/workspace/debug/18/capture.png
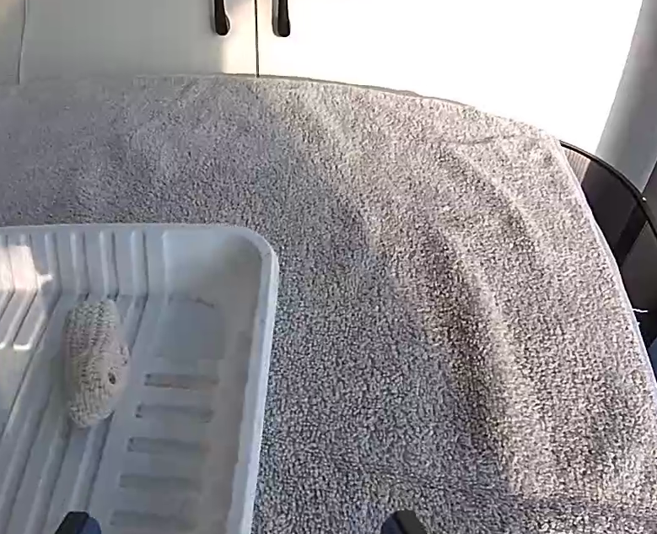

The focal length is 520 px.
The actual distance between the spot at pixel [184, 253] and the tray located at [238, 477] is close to 11.8 centimeters.
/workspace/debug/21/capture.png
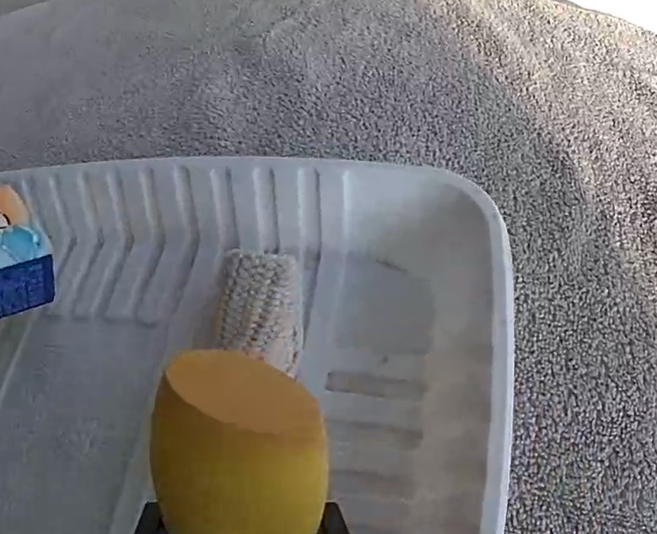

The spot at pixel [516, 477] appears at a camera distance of 13.7 centimeters.
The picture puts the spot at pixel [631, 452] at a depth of 13.8 centimeters.
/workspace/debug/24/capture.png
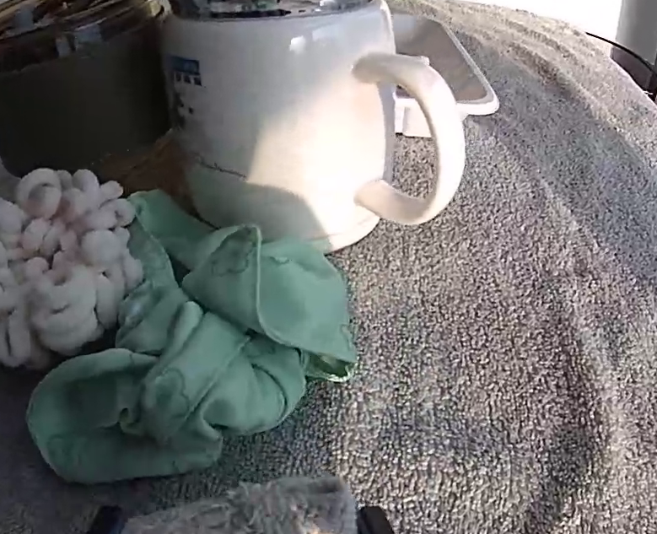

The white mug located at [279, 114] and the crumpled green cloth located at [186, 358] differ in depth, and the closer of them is the crumpled green cloth.
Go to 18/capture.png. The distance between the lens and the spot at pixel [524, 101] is 51.4 centimeters.
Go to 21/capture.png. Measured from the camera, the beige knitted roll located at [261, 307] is 16.1 centimeters away.
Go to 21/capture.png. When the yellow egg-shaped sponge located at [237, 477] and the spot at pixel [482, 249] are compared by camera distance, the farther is the spot at pixel [482, 249].
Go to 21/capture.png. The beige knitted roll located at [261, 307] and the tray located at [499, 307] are 7.2 centimeters apart.
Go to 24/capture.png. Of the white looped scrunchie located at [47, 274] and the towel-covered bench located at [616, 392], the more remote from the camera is the towel-covered bench.
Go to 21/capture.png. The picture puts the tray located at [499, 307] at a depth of 13.6 centimeters.
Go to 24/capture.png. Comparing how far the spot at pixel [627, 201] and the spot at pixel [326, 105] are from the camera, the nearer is the spot at pixel [326, 105].
